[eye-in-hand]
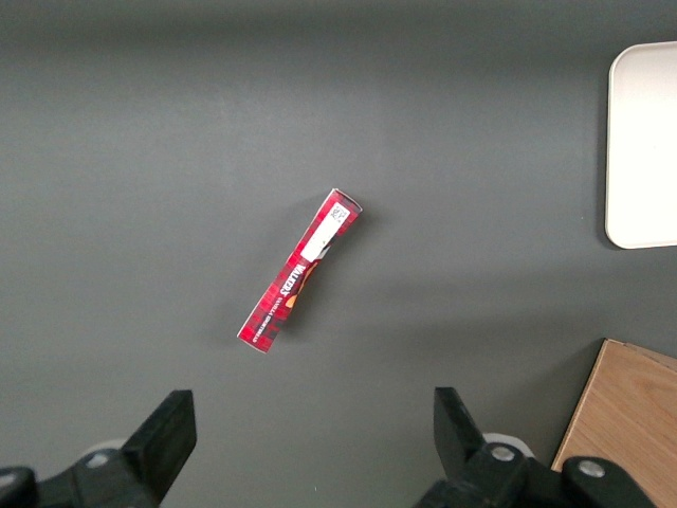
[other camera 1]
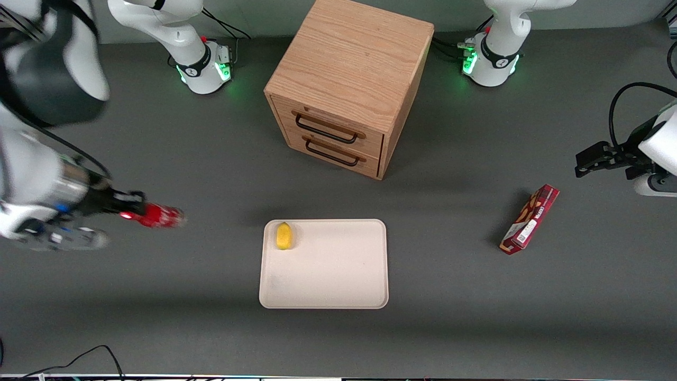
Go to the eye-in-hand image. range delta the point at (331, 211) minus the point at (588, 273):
-10.2 centimetres.
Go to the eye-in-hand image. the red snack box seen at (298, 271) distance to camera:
49.2 centimetres.
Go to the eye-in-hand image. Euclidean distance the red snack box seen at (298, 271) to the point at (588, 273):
40.7 centimetres.
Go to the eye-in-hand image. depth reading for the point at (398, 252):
56.4 centimetres.
